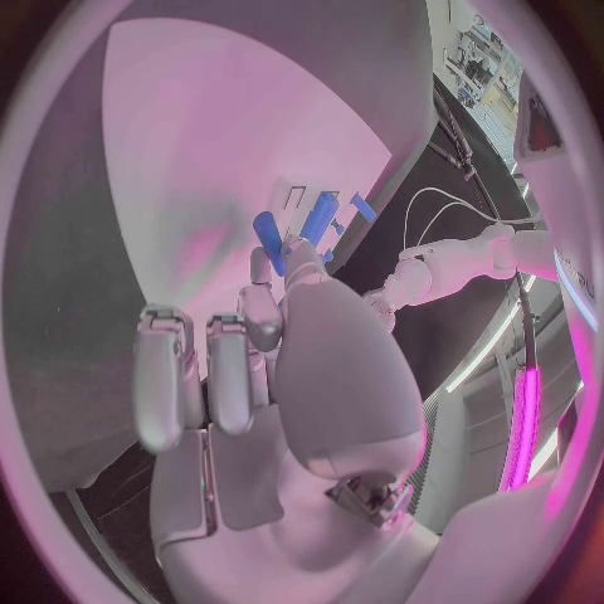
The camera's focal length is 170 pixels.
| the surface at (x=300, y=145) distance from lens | 10.5 cm |
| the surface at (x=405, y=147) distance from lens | 27.8 cm |
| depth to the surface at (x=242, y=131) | 7.0 cm |
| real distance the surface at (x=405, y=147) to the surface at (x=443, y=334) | 93.7 cm |
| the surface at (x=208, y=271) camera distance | 12.8 cm |
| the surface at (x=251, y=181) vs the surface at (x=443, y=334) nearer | The surface at (x=251, y=181) |
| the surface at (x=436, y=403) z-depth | 136.1 cm |
